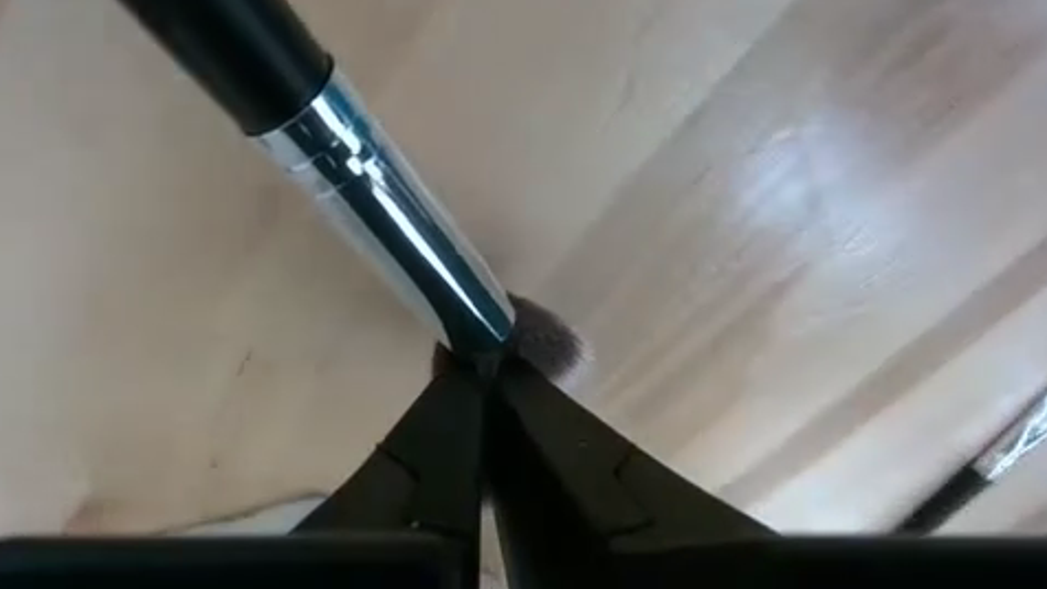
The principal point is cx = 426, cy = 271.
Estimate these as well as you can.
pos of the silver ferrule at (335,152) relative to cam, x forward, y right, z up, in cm (8.0, -1.0, 1.3)
